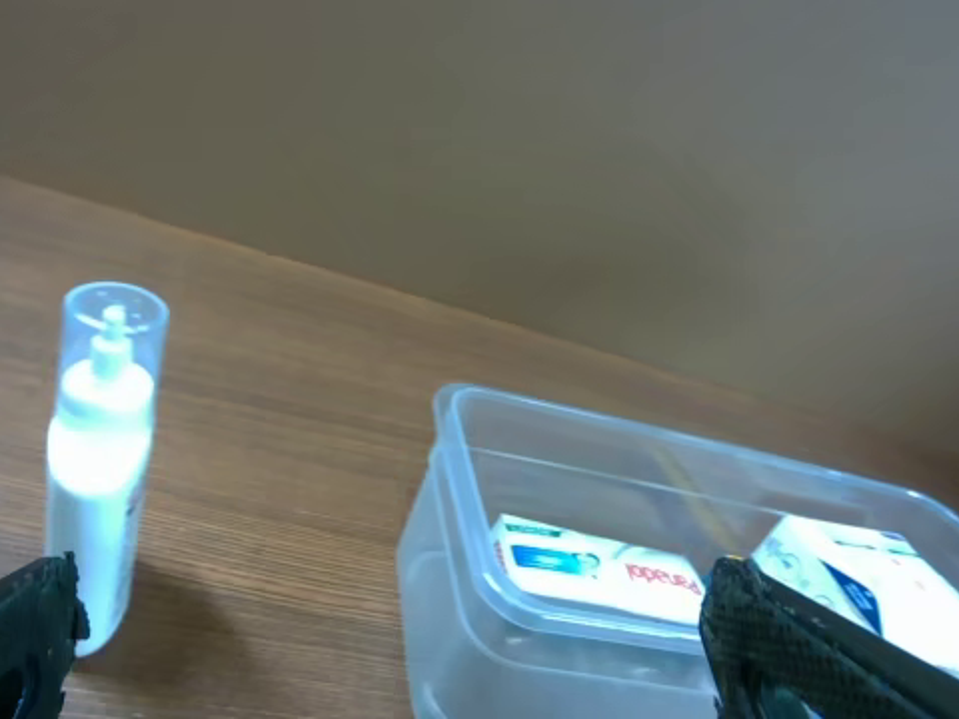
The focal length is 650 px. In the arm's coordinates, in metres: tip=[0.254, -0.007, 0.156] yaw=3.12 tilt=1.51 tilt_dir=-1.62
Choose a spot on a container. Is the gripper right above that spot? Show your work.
Container: at (524, 656)
Going straight down, the gripper lands: below the image
Gap right in the image: about 0.078 m
Gap up in the image: about 0.069 m
Image right, in the arm's axes = (cos(yaw), sin(yaw)) = (cos(3.12), sin(3.12)) = (-1.000, 0.022)
Image up, in the arm's axes = (-sin(yaw), cos(yaw)) = (-0.022, -1.000)
Move = gap right * image right + gap up * image up = 0.078 * (-1.000, 0.022) + 0.069 * (-0.022, -1.000) = (-0.080, -0.067) m
Goal = tip + move = (0.254, -0.007) + (-0.080, -0.067) = (0.174, -0.074) m
Distance to move = sqrt((-0.080)^2 + (-0.067)^2) = 0.104 m
Lined up (within 0.02 m)? 0.104 >= 0.02, so no
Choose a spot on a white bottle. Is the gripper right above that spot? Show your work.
White bottle: at (116, 312)
Going straight down, the gripper lands: below the image
Gap right in the image: about -0.074 m
Gap up in the image: about 0.106 m
Image right, in the arm's axes = (cos(yaw), sin(yaw)) = (cos(3.12), sin(3.12)) = (-1.000, 0.022)
Image up, in the arm's axes = (-sin(yaw), cos(yaw)) = (-0.022, -1.000)
Move = gap right * image right + gap up * image up = -0.074 * (-1.000, 0.022) + 0.106 * (-0.022, -1.000) = (0.072, -0.108) m
Goal = tip + move = (0.254, -0.007) + (0.072, -0.108) = (0.326, -0.115) m
Distance to move = sqrt(0.072^2 + (-0.108)^2) = 0.130 m
Lined up (within 0.02 m)? 0.130 >= 0.02, so no
